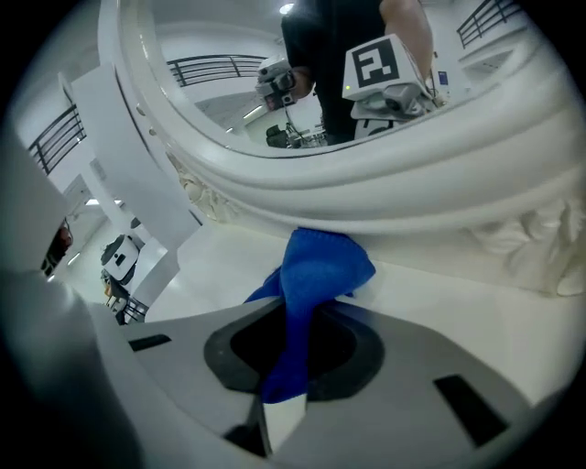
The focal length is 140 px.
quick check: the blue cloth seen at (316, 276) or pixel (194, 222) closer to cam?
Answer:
Looks like the blue cloth seen at (316, 276).
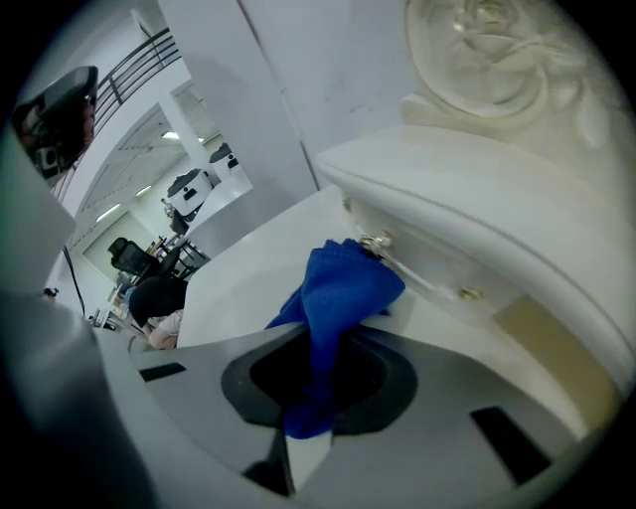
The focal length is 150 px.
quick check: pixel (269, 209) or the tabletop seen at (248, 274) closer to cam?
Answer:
Looks like the tabletop seen at (248, 274).
